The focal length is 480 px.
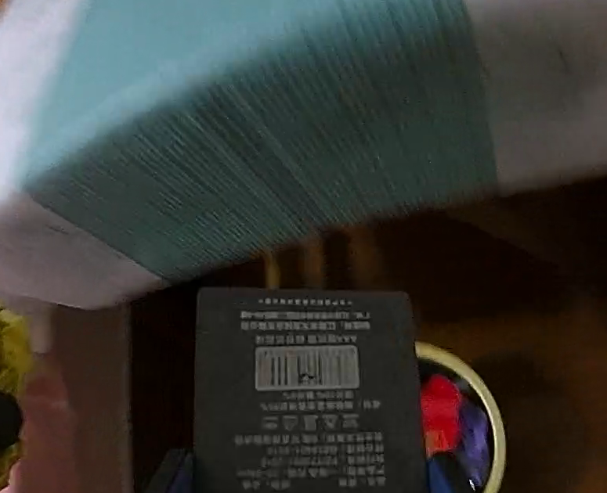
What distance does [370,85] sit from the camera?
0.190 meters

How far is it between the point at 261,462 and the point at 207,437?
0.049ft

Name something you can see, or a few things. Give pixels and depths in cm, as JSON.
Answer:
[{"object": "dark wooden floor", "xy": [568, 392], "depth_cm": 61.0}, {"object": "round pale-rimmed trash bin", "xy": [493, 423], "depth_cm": 44.0}, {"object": "flat black rectangular box", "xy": [309, 423], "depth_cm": 11.5}]

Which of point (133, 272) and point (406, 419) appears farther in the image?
point (133, 272)

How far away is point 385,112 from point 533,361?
1.942 ft

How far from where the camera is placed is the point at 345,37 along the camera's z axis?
16.9cm

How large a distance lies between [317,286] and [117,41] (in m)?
0.692

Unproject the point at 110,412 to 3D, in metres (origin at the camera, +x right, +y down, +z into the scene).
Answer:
(-0.262, 0.214, 0.581)

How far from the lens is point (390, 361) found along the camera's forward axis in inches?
4.90

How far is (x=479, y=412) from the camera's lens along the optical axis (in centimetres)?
52.2

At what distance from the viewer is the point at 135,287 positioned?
0.332 metres

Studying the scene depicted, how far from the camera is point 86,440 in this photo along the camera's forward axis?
20.32 inches

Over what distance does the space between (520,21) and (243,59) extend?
10.7cm

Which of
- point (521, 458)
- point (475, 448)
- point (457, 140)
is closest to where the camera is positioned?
point (457, 140)

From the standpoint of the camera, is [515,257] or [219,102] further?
[515,257]

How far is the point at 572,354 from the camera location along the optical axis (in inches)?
24.80

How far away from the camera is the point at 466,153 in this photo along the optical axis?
230 millimetres

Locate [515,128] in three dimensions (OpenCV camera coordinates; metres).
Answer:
(0.101, -0.060, 0.212)
